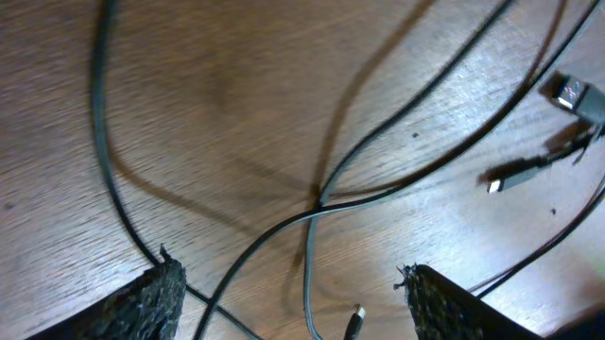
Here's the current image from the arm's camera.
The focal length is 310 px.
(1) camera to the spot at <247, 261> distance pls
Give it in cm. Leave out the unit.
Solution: 16.9
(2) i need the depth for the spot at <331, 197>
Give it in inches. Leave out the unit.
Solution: 6.3
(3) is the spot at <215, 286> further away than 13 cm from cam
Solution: yes
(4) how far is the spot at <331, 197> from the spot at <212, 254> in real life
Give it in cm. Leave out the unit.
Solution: 6.9
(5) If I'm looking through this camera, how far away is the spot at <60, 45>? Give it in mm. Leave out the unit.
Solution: 98
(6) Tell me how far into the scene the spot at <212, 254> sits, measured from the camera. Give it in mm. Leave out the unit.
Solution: 161
